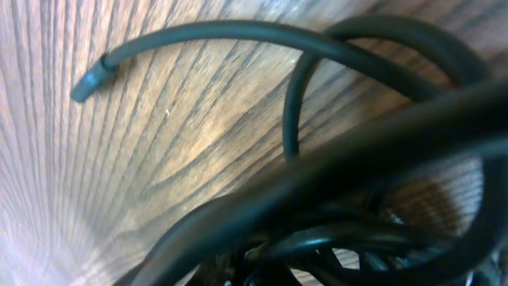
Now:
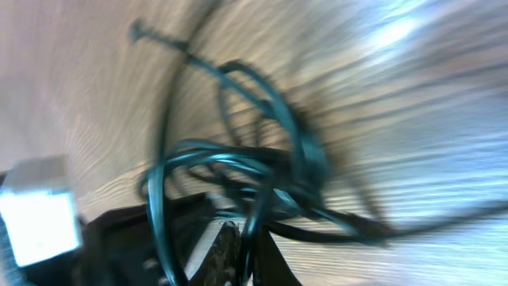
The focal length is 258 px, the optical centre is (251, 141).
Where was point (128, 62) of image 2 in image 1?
[19, 135]
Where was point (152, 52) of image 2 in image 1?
[35, 112]
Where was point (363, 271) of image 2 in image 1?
out of view
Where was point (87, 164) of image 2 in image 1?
[36, 270]
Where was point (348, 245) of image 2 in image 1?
out of view
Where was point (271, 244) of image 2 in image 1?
on the gripper
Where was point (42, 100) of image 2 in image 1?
out of view
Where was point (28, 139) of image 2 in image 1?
out of view
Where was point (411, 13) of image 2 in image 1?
out of view
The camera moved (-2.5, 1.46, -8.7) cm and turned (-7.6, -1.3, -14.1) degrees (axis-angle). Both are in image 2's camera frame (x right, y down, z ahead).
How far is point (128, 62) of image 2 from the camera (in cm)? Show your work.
Match in image 1: (19, 135)
Lens distortion: small
With the camera's turn undone = (19, 135) rotated by (7.6, 1.3, 14.1) degrees = (36, 45)
Disparity in x = 36 - 128 = -92 px
Pixels from centre = 36 - 251 = -215 px
Depth = (focal length · move right - pixels from centre · move ahead) / disparity = (258 · (-2.5) - (-215) · (-8.7)) / (-92) = (-645 - 1870.5) / (-92) = -2515.5 / (-92) = 27.3 cm
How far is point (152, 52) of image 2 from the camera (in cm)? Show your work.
Match in image 1: (35, 112)
Lens distortion: small
With the camera's turn undone = (35, 112) rotated by (7.6, 1.3, 14.1) degrees = (55, 25)
Disparity in x = 55 - 152 = -97 px
Pixels from centre = 55 - 251 = -196 px
Depth = (focal length · move right - pixels from centre · move ahead) / disparity = (258 · (-2.5) - (-196) · (-8.7)) / (-97) = (-645 - 1705.2) / (-97) = -2350.2 / (-97) = 24.2 cm
